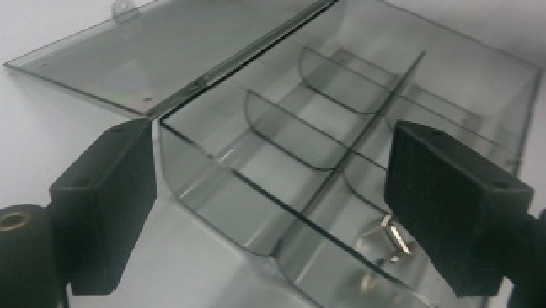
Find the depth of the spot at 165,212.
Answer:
Looks like 6.3 in.
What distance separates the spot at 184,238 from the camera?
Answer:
Depth: 6.1 in.
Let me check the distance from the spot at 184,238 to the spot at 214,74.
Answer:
roughly 2.8 in
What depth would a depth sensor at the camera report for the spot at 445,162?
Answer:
About 3.3 in from the camera.
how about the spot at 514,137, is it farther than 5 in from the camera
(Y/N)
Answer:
Y.
